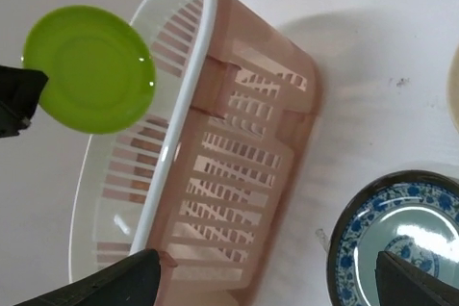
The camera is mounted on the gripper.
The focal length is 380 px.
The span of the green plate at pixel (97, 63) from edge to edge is 13.3 cm.
